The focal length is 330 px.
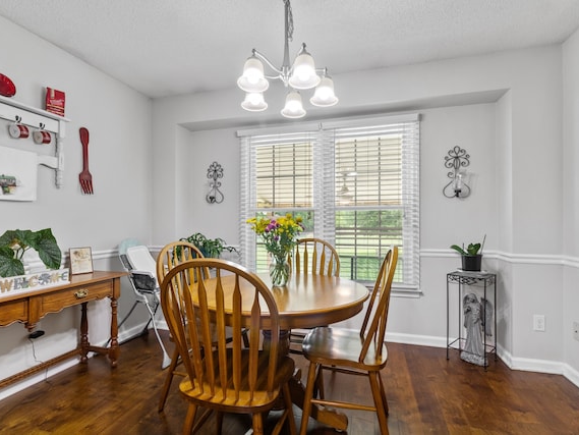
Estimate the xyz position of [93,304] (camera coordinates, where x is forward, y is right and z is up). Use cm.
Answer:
(290, -174, -76)

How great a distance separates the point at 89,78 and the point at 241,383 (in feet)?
9.57

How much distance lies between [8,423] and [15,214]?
1.31 m

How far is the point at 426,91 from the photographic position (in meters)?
2.91

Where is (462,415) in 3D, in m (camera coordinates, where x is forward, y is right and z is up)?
(1.97, 1.02, -1.16)

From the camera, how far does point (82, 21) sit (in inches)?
90.8

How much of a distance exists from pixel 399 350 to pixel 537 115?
87.7 inches

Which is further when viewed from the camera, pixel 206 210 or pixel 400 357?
pixel 206 210

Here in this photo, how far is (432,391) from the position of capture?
2234 millimetres

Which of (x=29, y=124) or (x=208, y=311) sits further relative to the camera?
(x=29, y=124)

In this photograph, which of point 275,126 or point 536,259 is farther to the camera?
point 275,126

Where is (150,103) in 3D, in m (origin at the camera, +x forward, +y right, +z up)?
(3.69, -1.56, 1.28)

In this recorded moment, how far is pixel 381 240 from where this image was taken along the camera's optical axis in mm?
3260

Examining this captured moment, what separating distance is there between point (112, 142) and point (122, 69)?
670 millimetres

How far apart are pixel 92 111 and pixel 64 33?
0.67 metres

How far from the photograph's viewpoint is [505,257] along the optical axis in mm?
2789

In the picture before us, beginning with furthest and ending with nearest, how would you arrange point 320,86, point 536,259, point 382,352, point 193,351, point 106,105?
point 106,105, point 536,259, point 320,86, point 382,352, point 193,351

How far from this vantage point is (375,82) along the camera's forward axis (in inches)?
120

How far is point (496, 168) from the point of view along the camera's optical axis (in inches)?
117

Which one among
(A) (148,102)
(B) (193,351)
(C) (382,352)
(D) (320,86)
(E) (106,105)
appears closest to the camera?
(B) (193,351)

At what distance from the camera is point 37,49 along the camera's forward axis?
2.45m

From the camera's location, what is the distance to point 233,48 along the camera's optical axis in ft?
8.77

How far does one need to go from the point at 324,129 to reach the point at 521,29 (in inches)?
67.1
